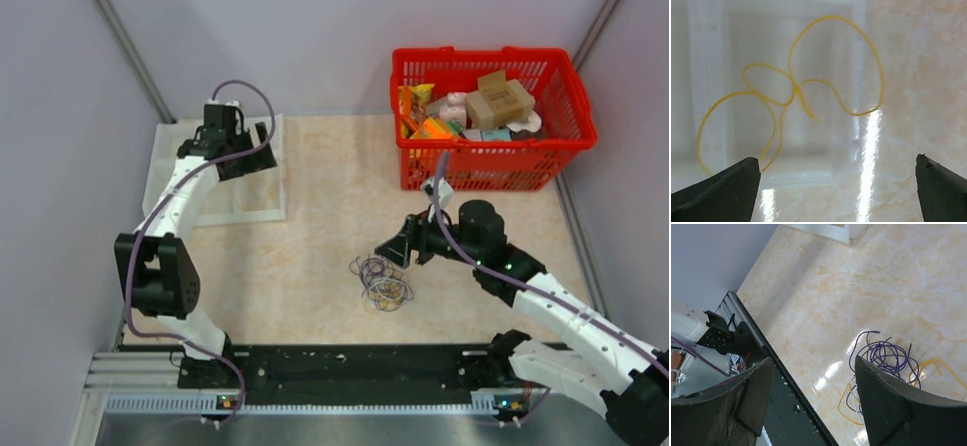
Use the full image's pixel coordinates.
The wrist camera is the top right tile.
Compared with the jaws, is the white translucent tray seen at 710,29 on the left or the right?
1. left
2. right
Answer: 1
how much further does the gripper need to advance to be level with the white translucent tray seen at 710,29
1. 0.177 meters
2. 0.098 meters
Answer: 2
